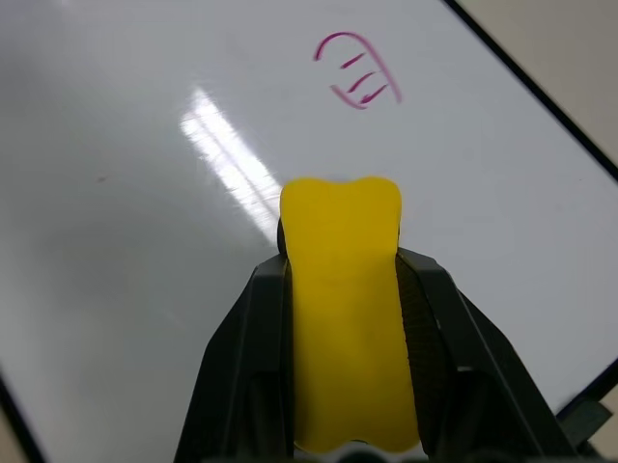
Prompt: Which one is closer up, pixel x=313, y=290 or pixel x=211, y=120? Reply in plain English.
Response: Looking at pixel x=313, y=290 and pixel x=211, y=120, the camera sits closer to pixel x=313, y=290.

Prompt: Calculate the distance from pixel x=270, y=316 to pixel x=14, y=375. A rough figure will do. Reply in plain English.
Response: The segment joining pixel x=270, y=316 and pixel x=14, y=375 has a length of 4 in.

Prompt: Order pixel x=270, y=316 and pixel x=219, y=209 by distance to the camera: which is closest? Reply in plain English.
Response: When pixel x=270, y=316 and pixel x=219, y=209 are compared by distance to the camera, the closer is pixel x=270, y=316.

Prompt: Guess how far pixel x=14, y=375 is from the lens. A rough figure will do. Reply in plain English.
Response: The distance from the camera to pixel x=14, y=375 is 4 in.

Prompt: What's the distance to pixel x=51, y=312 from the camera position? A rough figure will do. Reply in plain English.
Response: In camera coordinates, pixel x=51, y=312 has a depth of 4 in.

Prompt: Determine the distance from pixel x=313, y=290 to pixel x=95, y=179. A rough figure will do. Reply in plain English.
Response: The vector from pixel x=313, y=290 to pixel x=95, y=179 has a length of 3 in.

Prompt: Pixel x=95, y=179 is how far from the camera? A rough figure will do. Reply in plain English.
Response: Pixel x=95, y=179 lies at roughly 5 in from the camera.

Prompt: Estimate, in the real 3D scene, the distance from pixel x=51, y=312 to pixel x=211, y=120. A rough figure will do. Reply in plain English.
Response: From pixel x=51, y=312 to pixel x=211, y=120 it is 3 in.

